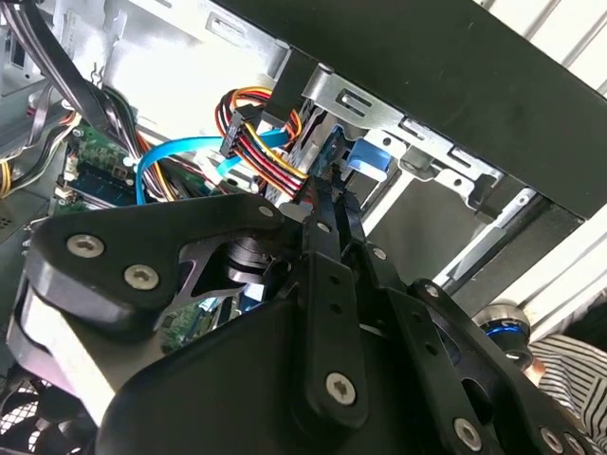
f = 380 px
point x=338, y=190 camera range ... 158 mm
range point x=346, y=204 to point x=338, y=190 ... 11 mm
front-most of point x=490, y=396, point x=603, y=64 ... point x=490, y=396
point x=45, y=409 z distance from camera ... 326 mm
